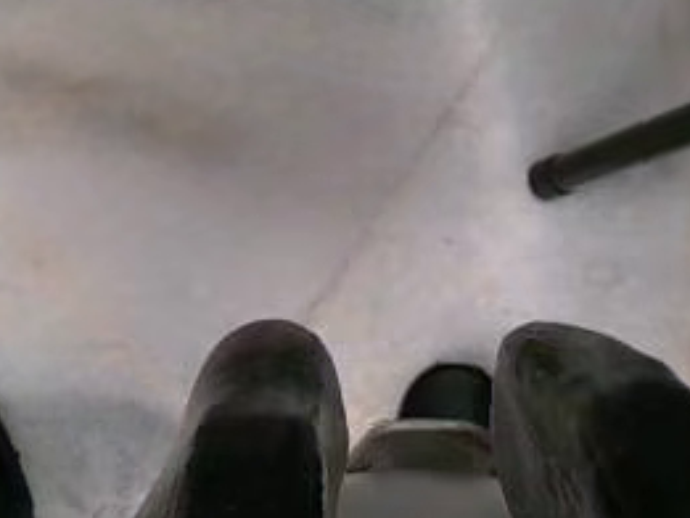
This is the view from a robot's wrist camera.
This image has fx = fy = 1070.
<question>I'm wondering how far pixel (x=30, y=352) is from pixel (x=109, y=397). In inches, please.</question>
<answer>2.4 in</answer>
<question>Looking at this photo, would you say pixel (x=30, y=352) is nearer to the camera than pixel (x=659, y=130)? (yes/no)</question>
<answer>no</answer>
<question>i need the depth for the pale marble floor tiles at (x=120, y=62)
In inches, please.</question>
<answer>26.7 in</answer>
<question>Please report the distance between the lens and pixel (x=109, y=397). In inches, please.</question>
<answer>26.2 in</answer>
<question>Estimate the distance from the camera to pixel (x=382, y=101). In inches, please.</question>
<answer>25.9 in</answer>
<question>What depth would a depth sensor at the camera report for pixel (x=514, y=133)? In inches, please.</question>
<answer>25.5 in</answer>
<question>Distance of pixel (x=30, y=6) from the lens? In inches, please.</question>
<answer>27.1 in</answer>
